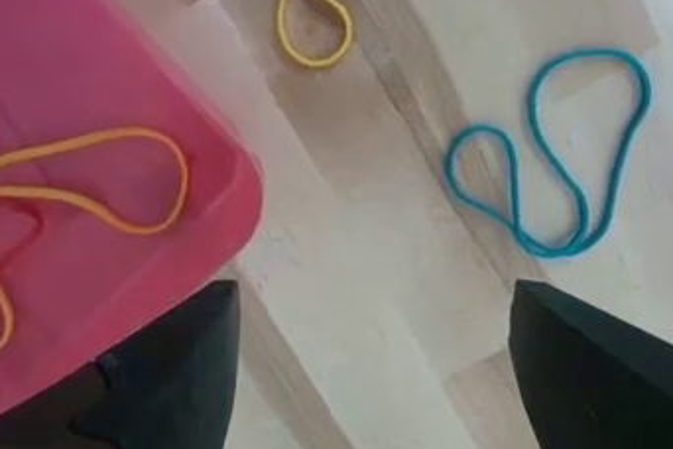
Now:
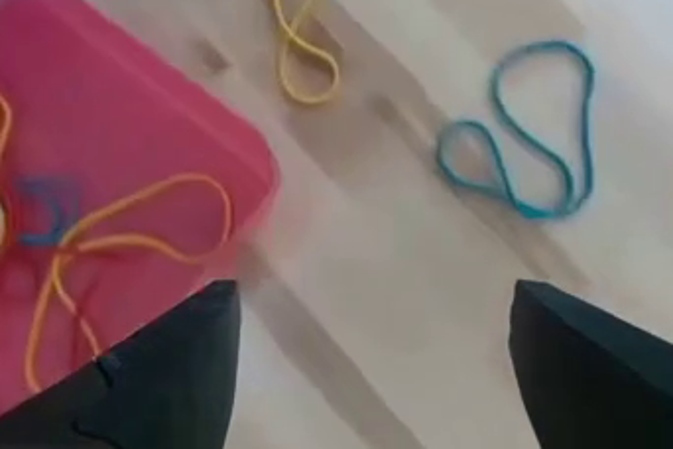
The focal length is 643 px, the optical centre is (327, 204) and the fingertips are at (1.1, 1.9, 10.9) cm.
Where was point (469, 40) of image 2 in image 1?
[518, 25]
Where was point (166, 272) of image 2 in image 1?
[103, 241]
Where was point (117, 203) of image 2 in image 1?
[42, 148]
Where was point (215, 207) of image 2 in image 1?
[170, 174]
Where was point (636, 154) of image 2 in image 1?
[662, 202]
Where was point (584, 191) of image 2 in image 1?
[595, 233]
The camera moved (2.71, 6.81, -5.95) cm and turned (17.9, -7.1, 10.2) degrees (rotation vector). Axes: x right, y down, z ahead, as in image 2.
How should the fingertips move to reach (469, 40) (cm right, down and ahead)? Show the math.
Same point in image 1: (518, 25)
Lens distortion: small
Without the rotation = (518, 25) rotated by (-17.9, 7.1, -10.2) degrees = (580, 189)
Shift in y = 189 - 40 = 149 px
Pixels from centre = 189 - 204 = -15 px
Depth = (focal length · move down - pixels from centre · move ahead) / shift = (643 · 6.81 - (-15) · (-5.95)) / 149 = (4378.83 - 89.25) / 149 = 4289.58 / 149 = 28.8 cm
Right of the camera = (x - centre x) · depth / focal length = (469 - 327) · 28.8 / 643 = 6.4 cm
Down from the camera = (y - centre y) · depth / focal length = (40 - 204) · 28.8 / 643 = -7.3 cm
From the fingertips = (right, down, depth) - fingertips = (6.4, -7.3, 28.8) - (1.1, 1.9, 10.9) = (5.3, -9.2, 17.9) cm
Would closing now pinch that exact spot? no
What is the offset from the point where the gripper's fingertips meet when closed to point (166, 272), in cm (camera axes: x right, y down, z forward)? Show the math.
Same point in image 1: (103, 241)
Lens distortion: small
Without the rotation = (103, 241) rotated by (-17.9, 7.1, -10.2) degrees = (204, 482)
Shift in y = 482 - 272 = 210 px
Pixels from centre = 482 - 204 = 278 px
Depth = (focal length · move down - pixels from centre · move ahead) / shift = (643 · 6.81 - 278 · (-5.95)) / 210 = (4378.83 - (-1654.1)) / 210 = 6032.93 / 210 = 28.7 cm
Right of the camera = (x - centre x) · depth / focal length = (166 - 327) · 28.7 / 643 = -7.2 cm
Down from the camera = (y - centre y) · depth / focal length = (272 - 204) · 28.7 / 643 = 3.0 cm
From the fingertips = (right, down, depth) - fingertips = (-7.2, 3.0, 28.7) - (1.1, 1.9, 10.9) = (-8.3, 1.1, 17.8) cm
Would closing now pinch that exact spot? no
